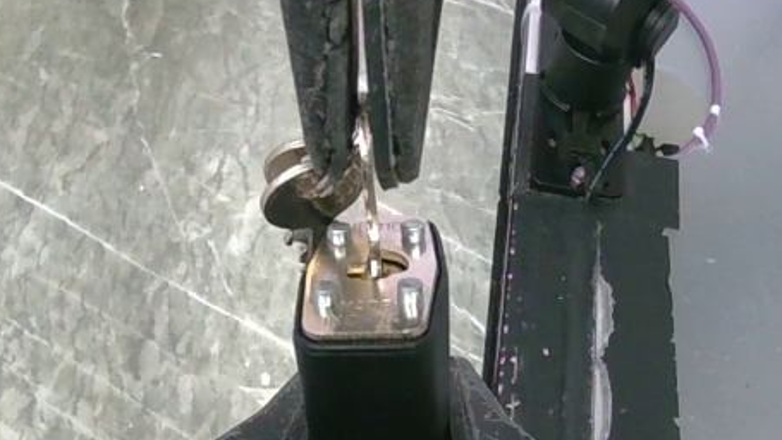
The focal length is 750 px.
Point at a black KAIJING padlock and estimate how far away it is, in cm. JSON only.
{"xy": [372, 330], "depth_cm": 9.0}
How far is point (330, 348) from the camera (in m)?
0.09
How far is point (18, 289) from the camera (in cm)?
47.3
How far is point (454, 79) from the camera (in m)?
0.60
